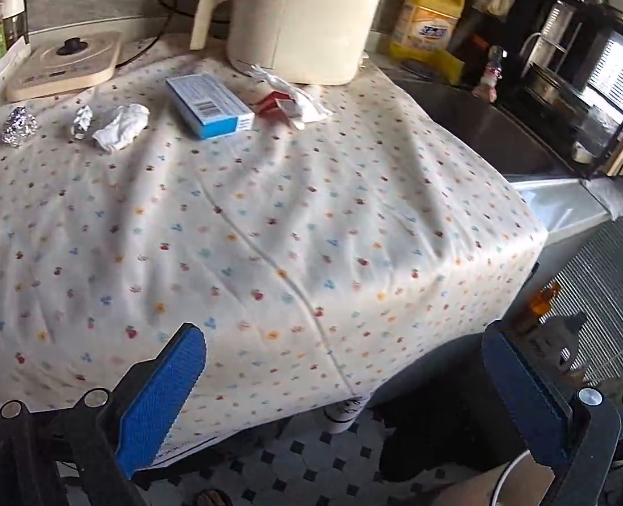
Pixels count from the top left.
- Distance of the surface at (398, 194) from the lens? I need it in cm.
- 34.5 cm
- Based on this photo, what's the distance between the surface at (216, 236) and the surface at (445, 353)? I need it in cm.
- 71.7 cm
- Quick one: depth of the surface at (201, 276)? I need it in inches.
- 9.3 in
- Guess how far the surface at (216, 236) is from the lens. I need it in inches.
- 10.3 in
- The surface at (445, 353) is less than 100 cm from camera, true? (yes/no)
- yes
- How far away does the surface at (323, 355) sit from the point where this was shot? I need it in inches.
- 11.8 in
